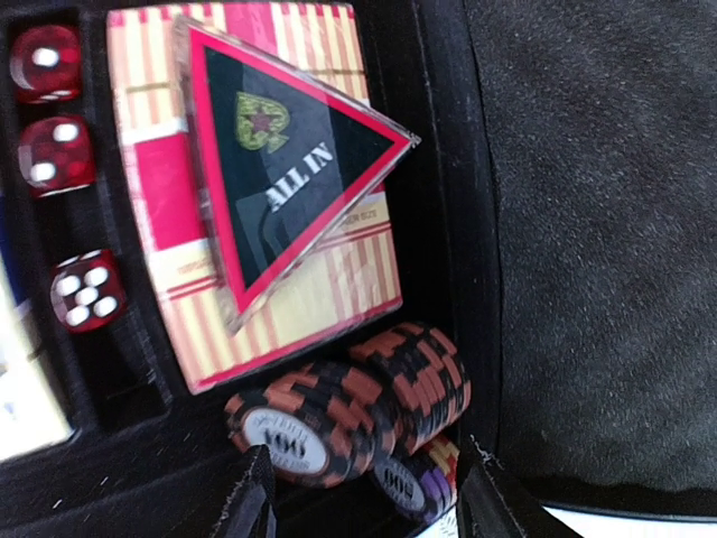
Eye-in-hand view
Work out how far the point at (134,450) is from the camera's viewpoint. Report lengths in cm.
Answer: 8.9 centimeters
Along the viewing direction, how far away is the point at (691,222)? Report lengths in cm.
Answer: 7.9 centimeters
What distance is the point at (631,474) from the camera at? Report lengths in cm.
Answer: 10.4 centimeters
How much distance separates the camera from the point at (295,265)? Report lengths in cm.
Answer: 9.3 centimeters
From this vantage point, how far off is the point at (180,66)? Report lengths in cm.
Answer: 7.0 centimeters
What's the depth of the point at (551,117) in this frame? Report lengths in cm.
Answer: 9.6 centimeters
